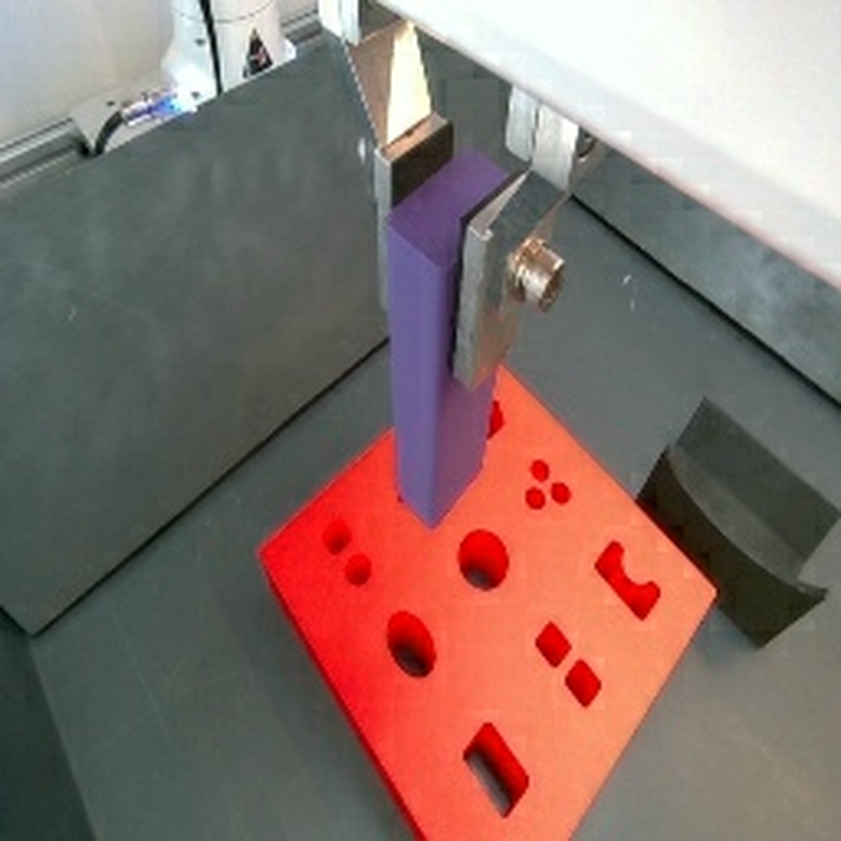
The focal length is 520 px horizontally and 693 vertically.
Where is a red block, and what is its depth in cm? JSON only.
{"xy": [494, 665], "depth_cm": 32.8}
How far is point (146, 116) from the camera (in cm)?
61.4
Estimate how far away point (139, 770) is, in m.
0.341
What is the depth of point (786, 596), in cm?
34.8
